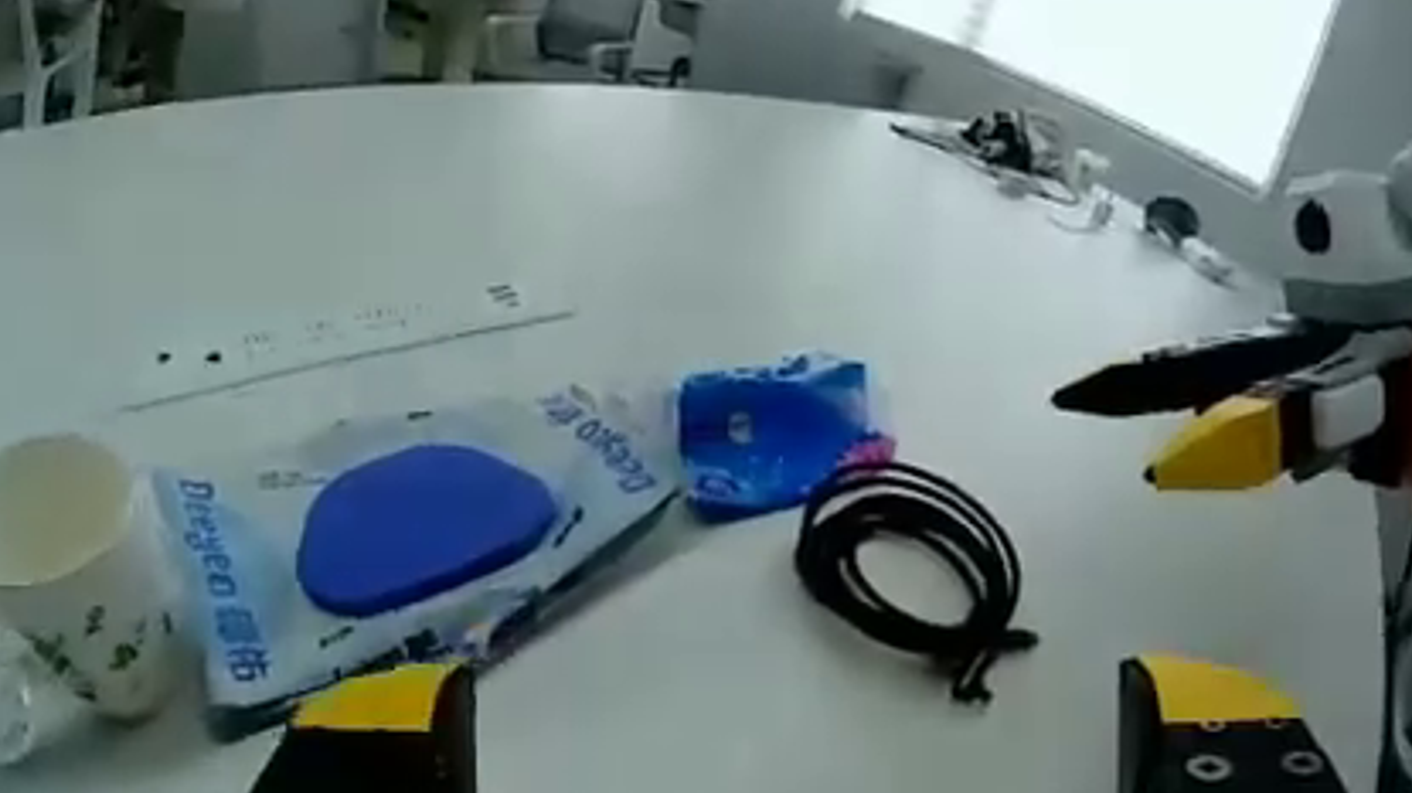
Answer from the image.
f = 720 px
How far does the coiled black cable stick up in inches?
0.8 in
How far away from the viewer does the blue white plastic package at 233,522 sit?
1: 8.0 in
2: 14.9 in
1: 8.0 in
